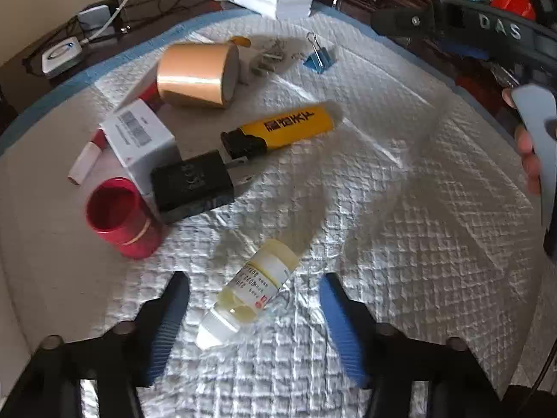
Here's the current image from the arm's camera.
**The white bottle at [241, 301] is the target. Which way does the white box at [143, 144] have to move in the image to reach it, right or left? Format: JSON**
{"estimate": "right"}

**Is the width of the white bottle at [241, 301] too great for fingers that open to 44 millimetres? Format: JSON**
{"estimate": false}

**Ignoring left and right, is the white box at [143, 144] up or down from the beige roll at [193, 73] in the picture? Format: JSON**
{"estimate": "down"}

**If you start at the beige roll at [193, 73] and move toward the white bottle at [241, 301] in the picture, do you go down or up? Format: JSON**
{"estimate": "down"}

